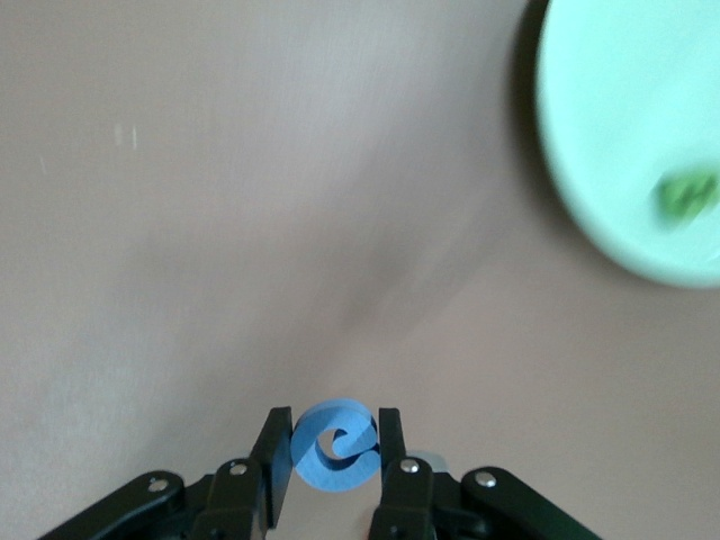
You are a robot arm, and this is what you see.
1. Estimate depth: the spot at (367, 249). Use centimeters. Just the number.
21.6
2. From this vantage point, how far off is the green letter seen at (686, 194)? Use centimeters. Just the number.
22.4
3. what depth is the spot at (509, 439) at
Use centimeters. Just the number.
24.8
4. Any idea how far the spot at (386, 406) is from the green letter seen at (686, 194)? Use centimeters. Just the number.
19.2
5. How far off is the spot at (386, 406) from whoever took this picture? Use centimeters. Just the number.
23.4
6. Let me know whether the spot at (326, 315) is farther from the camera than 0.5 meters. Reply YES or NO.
NO.
